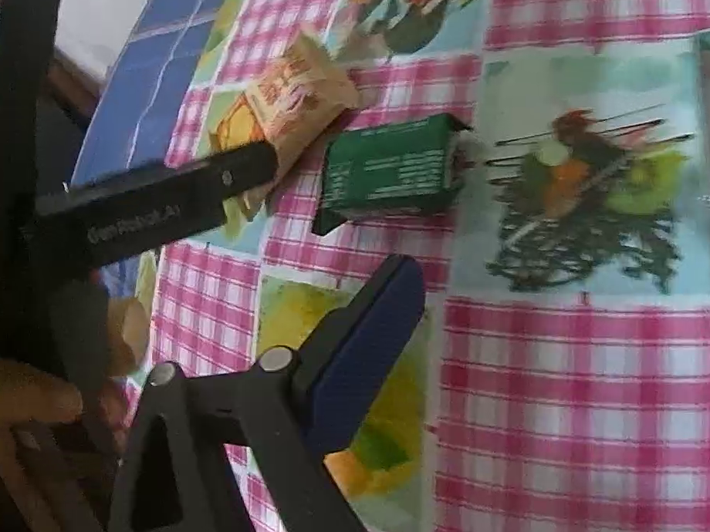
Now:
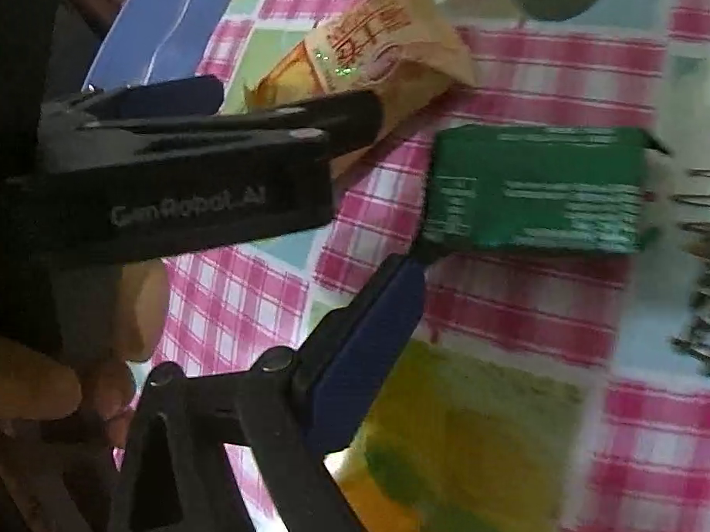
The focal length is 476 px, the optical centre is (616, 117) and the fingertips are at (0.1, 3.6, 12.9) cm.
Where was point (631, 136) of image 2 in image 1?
[438, 118]
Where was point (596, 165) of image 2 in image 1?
[416, 140]
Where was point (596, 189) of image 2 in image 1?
[415, 156]
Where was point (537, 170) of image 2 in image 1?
[382, 151]
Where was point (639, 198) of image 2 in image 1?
[442, 158]
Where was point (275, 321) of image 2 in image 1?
[239, 297]
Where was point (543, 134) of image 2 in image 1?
[388, 127]
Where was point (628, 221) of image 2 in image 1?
[434, 173]
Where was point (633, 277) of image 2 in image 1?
[460, 221]
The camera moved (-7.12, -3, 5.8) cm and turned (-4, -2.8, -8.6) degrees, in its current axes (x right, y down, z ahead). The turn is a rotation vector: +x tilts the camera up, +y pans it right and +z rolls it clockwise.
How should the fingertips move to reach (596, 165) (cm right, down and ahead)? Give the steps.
Same point in image 1: (416, 140)
Lens distortion: too large to triangulate
Depth ≈ 14.1 cm
Right of the camera = (x - centre x) * depth / focal length = (596 - 616) * 14.1 / 476 = -0.6 cm
Down from the camera = (y - centre y) * depth / focal length = (165 - 117) * 14.1 / 476 = 1.4 cm
From the fingertips = (right, down, depth) - fingertips = (-0.6, 1.4, 14.1) - (0.1, 3.6, 12.9) = (-0.7, -2.2, 1.2) cm
Is that point where the fingertips would close? no
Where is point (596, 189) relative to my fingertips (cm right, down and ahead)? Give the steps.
Same point in image 1: (415, 156)
Lens distortion: too large to triangulate
Depth ≈ 13.7 cm
Right of the camera = (x - centre x) * depth / focal length = (596 - 616) * 13.7 / 476 = -0.6 cm
Down from the camera = (y - centre y) * depth / focal length = (189 - 117) * 13.7 / 476 = 2.1 cm
From the fingertips = (right, down, depth) - fingertips = (-0.6, 2.1, 13.7) - (0.1, 3.6, 12.9) = (-0.7, -1.5, 0.8) cm
Is that point where the fingertips would close? maybe
